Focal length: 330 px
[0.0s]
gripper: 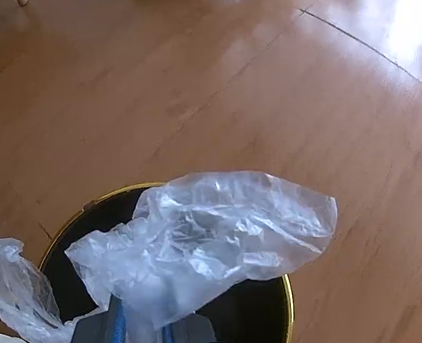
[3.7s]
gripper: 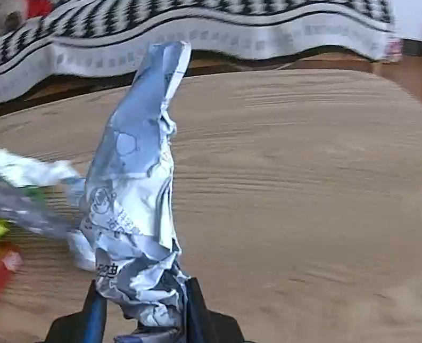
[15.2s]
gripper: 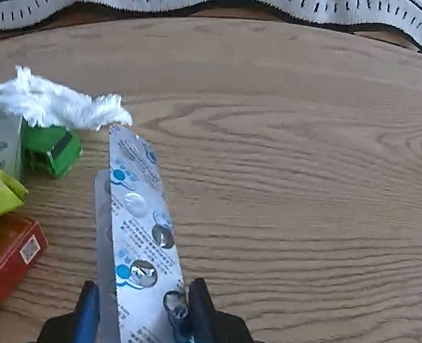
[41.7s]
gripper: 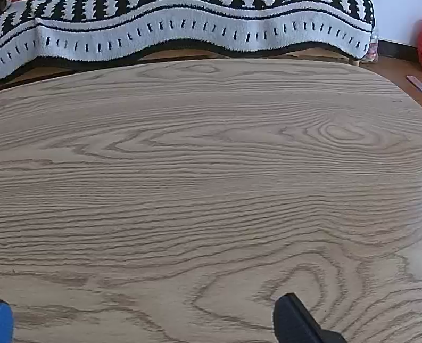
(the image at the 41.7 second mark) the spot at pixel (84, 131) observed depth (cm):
35.4
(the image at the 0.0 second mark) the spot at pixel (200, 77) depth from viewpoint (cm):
69.2
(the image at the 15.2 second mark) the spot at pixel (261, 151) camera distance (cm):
22.4
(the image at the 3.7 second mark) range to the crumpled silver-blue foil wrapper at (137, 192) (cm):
9.9
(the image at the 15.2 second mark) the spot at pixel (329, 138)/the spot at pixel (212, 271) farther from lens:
spot at pixel (329, 138)
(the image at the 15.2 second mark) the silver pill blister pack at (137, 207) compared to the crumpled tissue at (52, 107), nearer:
silver pill blister pack
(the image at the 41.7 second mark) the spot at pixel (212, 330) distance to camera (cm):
19.2
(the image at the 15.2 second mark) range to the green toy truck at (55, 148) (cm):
19.3
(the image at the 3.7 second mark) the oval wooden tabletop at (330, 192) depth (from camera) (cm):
28.8
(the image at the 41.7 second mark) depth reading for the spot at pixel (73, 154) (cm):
32.4
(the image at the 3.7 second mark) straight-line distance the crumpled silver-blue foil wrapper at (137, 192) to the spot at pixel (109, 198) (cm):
0.9
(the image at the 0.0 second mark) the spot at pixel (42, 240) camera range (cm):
56.0
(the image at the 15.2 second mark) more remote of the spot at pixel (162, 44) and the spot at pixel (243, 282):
spot at pixel (162, 44)
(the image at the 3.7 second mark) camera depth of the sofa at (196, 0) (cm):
84.4
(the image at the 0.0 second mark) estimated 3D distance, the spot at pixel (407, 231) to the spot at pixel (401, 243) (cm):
2.5
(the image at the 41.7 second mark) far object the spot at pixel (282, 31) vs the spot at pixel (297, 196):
spot at pixel (282, 31)
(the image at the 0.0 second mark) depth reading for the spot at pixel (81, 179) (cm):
60.9
